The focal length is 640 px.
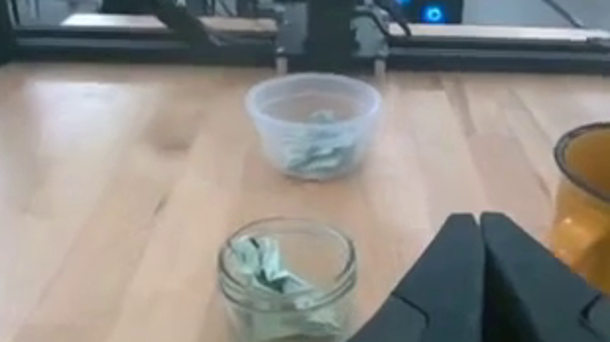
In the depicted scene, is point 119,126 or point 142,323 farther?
point 119,126

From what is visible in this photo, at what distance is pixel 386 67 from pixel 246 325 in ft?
1.442

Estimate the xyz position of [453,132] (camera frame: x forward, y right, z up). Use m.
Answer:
(0.561, 0.134, 0.034)

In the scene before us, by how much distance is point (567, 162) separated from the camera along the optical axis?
0.333 metres

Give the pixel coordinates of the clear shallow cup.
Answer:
[313,124]

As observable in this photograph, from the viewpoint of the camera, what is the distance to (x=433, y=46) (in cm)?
73.3

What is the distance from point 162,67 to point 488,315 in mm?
646

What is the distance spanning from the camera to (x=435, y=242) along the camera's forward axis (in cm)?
9.5

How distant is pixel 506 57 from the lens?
0.694 m

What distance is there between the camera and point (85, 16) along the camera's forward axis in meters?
0.843

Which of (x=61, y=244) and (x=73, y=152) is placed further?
(x=73, y=152)

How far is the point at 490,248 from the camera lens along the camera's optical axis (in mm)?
91

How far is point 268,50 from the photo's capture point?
70.4 centimetres

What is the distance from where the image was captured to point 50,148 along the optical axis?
0.541 metres

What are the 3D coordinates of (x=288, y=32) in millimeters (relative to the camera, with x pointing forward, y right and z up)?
(717, -16, 154)

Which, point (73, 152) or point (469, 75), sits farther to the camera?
point (469, 75)

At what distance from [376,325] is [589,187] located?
0.261 m

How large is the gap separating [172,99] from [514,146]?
32.0 centimetres

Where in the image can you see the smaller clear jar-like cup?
(290,287)
